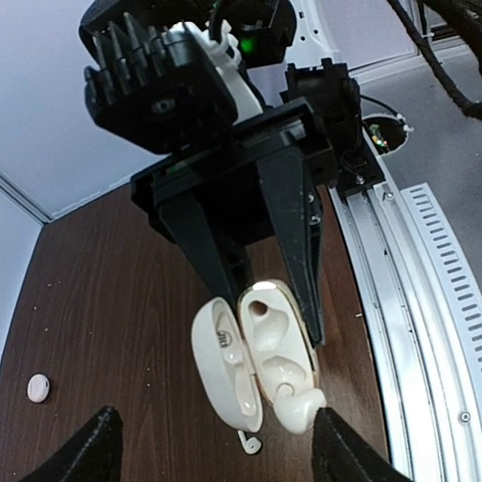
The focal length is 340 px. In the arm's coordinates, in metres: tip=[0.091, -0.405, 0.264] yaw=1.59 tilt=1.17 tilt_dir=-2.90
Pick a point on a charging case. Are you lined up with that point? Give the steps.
Charging case: pixel (250, 358)
Spot straight below the gripper: (243, 434)
Offset right in the image ≈ 0.003 m
Offset up in the image ≈ 0.030 m
Image right, in the arm's axes = (cos(yaw), sin(yaw)) = (cos(1.59), sin(1.59)) = (-0.019, 1.000)
Image up, in the arm's axes = (-sin(yaw), cos(yaw)) = (-1.000, -0.019)
Move = offset right * image right + offset up * image up = 0.003 * (-0.019, 1.000) + 0.030 * (-1.000, -0.019) = (-0.030, 0.002) m
Target = tip + move = (0.091, -0.405) + (-0.030, 0.002) = (0.061, -0.403) m
Distance to move = sqrt((-0.030)^2 + 0.002^2) = 0.030 m
Lined up (within 0.02 m)? 0.030 >= 0.02, so no
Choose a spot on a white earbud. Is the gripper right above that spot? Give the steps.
White earbud: pixel (252, 446)
Spot straight below the gripper: (243, 434)
Offset right in the image ≈ -0.088 m (as if seen from straight overhead; perspective puts the point's pixel right of the landing spot)
Offset up in the image ≈ 0.022 m (as if seen from straight overhead; perspective puts the point's pixel below the landing spot)
Image right, in the arm's axes = (cos(yaw), sin(yaw)) = (cos(1.59), sin(1.59)) = (-0.019, 1.000)
Image up, in the arm's axes = (-sin(yaw), cos(yaw)) = (-1.000, -0.019)
Move = offset right * image right + offset up * image up = -0.088 * (-0.019, 1.000) + 0.022 * (-1.000, -0.019) = (-0.020, -0.088) m
Target = tip + move = (0.091, -0.405) + (-0.020, -0.088) = (0.071, -0.493) m
Distance to move = sqrt((-0.020)^2 + (-0.088)^2) = 0.090 m
Lined up (within 0.02 m)? 0.090 >= 0.02, so no
